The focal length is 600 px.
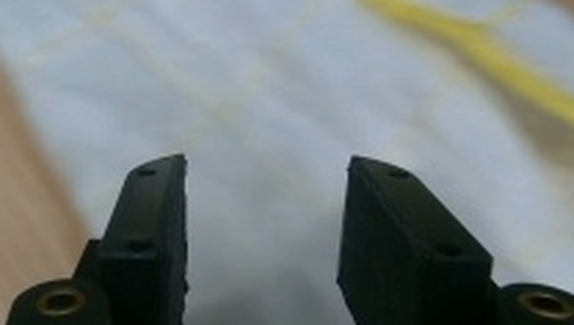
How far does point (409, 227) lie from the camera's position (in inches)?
3.21

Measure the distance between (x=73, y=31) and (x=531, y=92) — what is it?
0.476 ft

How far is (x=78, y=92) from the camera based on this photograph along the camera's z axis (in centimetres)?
16.8

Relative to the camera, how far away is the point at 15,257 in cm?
13.9

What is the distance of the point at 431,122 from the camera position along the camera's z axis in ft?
0.618

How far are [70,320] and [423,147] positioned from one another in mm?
137

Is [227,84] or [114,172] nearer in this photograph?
[114,172]

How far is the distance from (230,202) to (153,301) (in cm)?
8.8

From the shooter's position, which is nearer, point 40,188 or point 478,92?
point 40,188

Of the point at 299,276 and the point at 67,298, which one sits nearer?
the point at 67,298

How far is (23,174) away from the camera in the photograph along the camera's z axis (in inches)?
5.94

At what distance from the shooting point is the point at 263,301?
14.8cm

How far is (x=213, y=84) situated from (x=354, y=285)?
9.8cm

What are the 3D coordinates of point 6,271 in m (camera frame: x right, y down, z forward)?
(-0.068, 0.026, 0.137)

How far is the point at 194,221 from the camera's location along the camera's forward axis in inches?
6.08

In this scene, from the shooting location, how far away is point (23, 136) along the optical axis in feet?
0.514

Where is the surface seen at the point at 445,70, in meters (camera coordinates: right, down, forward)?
(0.050, -0.029, 0.201)

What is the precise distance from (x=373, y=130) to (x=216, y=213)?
2.19 inches

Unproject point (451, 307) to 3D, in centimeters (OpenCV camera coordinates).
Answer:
(2.0, 1.8, 7.6)

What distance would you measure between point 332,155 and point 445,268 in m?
0.101

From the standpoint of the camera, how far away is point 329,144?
17.7cm

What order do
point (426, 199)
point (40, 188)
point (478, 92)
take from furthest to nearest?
1. point (478, 92)
2. point (40, 188)
3. point (426, 199)

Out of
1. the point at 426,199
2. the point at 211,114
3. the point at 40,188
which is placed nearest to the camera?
the point at 426,199
